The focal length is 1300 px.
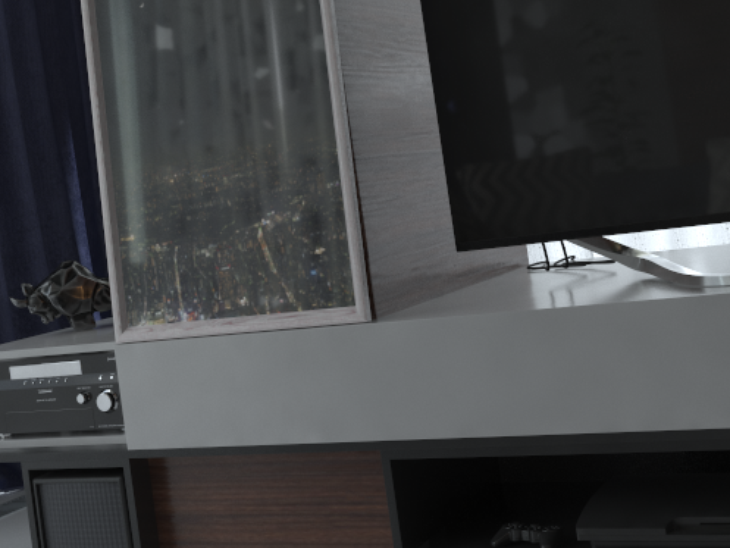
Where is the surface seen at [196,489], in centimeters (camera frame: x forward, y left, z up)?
(233, 30, -38)

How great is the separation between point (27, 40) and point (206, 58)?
1934 millimetres

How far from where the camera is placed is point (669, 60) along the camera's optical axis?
6.69 ft

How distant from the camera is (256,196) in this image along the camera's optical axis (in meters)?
2.18

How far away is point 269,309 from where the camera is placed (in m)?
2.18

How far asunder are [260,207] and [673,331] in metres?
0.70

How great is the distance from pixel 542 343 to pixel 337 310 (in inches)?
13.6

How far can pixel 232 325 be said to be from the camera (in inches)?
86.6

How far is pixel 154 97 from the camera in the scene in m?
2.25

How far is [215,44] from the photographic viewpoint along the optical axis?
2192 millimetres

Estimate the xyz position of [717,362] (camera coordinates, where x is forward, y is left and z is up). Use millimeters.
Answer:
(1862, -490, -120)

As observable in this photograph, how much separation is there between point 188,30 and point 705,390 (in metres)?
1.03

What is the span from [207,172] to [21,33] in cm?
197

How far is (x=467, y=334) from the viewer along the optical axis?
201 centimetres

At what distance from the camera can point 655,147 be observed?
2.06 m

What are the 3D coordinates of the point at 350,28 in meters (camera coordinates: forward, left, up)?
(2.16, 0.02, 0.41)

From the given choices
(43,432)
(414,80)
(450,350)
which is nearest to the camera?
(450,350)

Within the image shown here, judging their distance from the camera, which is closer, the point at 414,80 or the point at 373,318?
the point at 373,318

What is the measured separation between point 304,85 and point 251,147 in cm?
14

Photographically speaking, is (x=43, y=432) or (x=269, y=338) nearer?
(x=269, y=338)

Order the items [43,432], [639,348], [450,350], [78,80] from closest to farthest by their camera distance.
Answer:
[639,348]
[450,350]
[43,432]
[78,80]

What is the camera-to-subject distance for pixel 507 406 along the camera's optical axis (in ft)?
6.57

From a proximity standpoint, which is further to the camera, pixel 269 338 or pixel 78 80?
pixel 78 80
